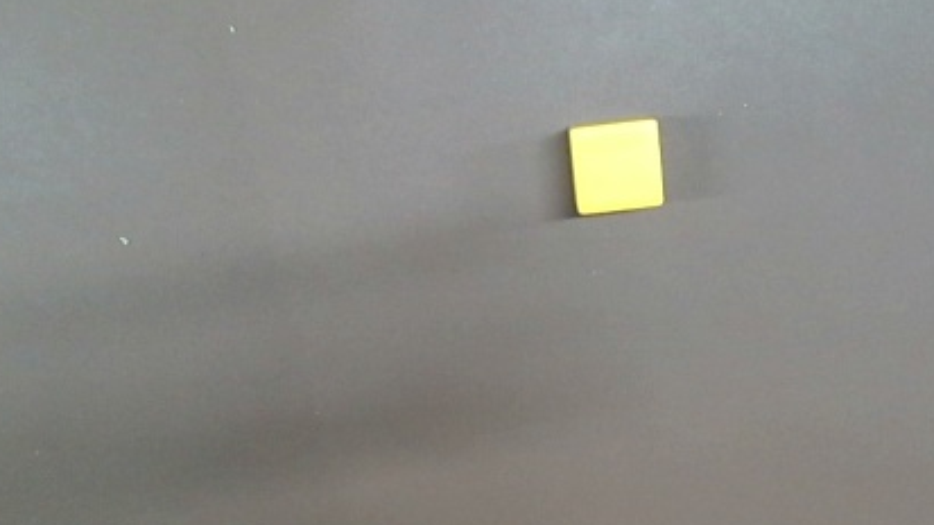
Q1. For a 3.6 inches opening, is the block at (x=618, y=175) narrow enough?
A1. yes

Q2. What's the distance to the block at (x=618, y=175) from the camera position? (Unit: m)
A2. It's 0.502 meters away.

